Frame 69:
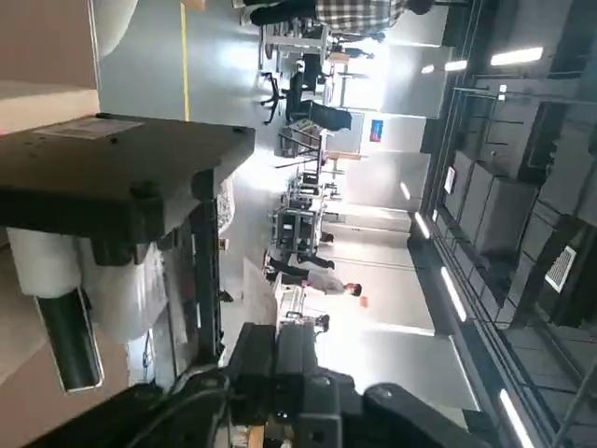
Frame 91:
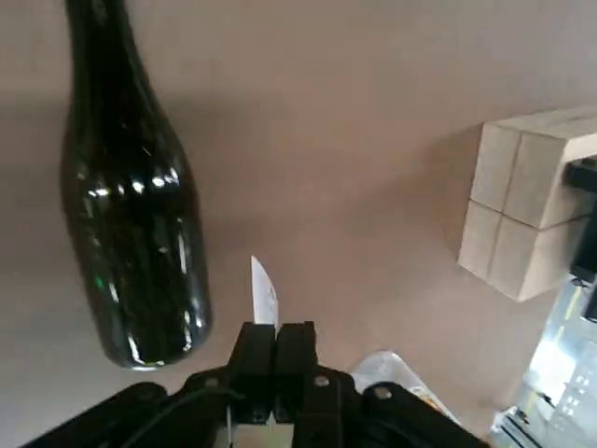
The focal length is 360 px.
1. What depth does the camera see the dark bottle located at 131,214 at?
Maybe 0.7ft.
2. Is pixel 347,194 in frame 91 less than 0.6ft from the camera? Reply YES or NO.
NO
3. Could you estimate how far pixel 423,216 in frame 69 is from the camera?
Depth: 22.9ft.
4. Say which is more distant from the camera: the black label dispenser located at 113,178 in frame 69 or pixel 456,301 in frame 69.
I think pixel 456,301 in frame 69.
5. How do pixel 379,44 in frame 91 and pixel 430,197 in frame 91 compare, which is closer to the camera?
Pixel 379,44 in frame 91 is nearer.
